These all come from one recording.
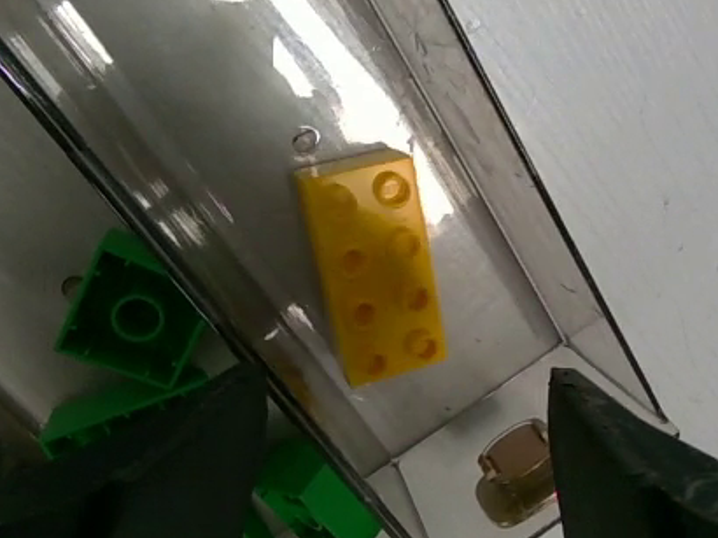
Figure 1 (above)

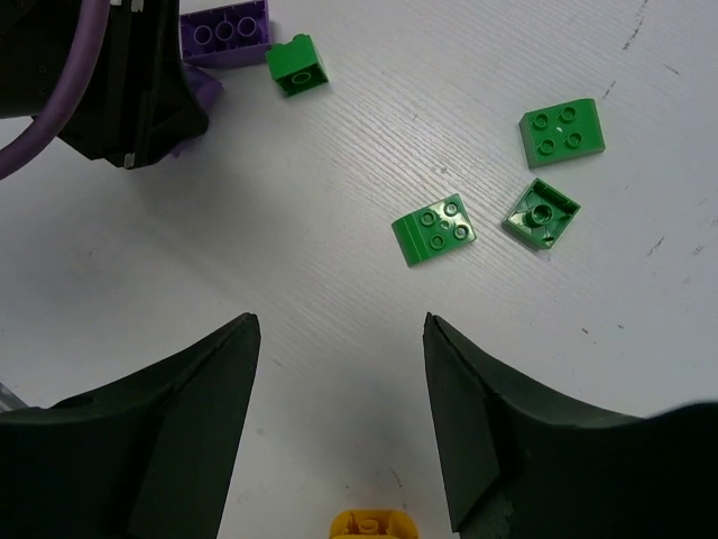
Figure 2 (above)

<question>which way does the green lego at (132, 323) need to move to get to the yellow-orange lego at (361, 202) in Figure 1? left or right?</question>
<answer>Right</answer>
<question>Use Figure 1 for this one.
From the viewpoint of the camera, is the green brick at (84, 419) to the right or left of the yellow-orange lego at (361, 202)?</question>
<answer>Left</answer>
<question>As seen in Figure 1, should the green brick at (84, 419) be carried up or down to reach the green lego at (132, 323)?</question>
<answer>Up</answer>
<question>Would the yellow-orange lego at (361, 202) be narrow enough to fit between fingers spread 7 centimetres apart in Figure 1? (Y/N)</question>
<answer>Y</answer>
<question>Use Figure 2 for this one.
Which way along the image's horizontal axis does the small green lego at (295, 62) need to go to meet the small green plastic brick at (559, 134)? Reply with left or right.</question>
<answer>Right</answer>
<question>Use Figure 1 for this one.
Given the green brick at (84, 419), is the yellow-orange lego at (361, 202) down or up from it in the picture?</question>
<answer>Up</answer>
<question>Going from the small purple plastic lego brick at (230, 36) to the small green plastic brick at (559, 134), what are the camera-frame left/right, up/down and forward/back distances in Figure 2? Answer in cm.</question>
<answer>Right: 21.0 centimetres, down: 7.5 centimetres and back: 2.8 centimetres</answer>
